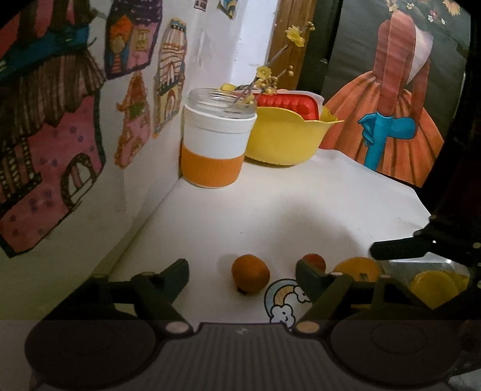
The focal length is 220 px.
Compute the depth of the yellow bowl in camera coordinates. It's roughly 28.4 cm from the lens.
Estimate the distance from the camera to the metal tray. Around 21.6 cm.
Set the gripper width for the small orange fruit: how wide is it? Maybe 2.7 cm.
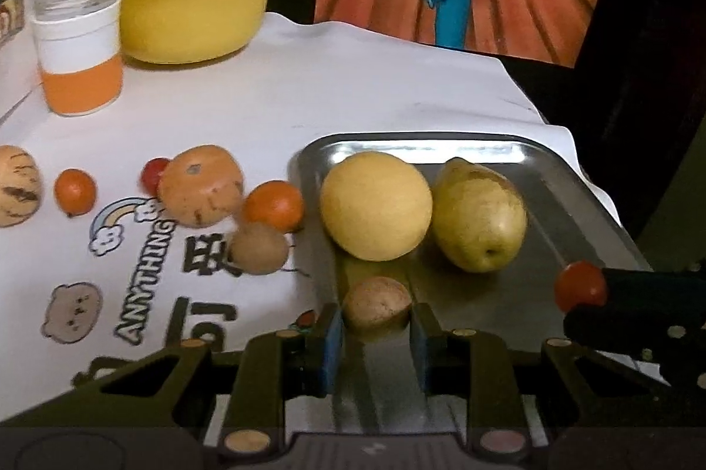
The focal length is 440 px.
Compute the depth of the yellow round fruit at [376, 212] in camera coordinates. It's roughly 20.7 cm from the lens.
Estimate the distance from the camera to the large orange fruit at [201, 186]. Around 21.3 cm.
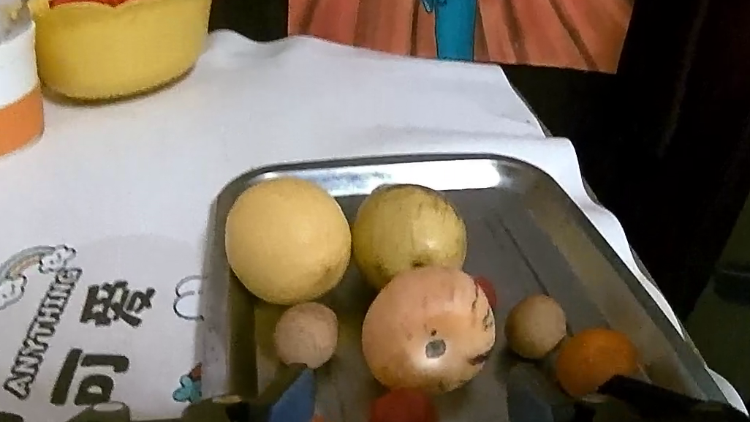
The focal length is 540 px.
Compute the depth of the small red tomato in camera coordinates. It's roughly 17.9 cm from the lens.
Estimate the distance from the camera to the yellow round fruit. Around 21.9 cm.
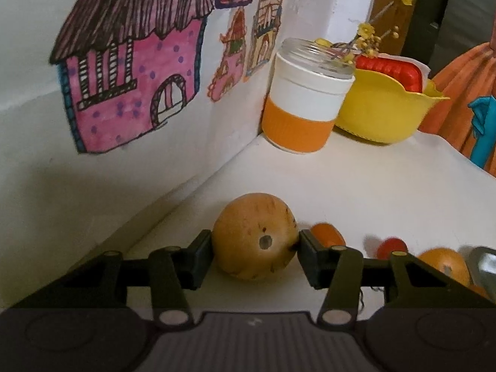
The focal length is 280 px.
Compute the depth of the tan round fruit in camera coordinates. It's roughly 13.7 cm from the lens.
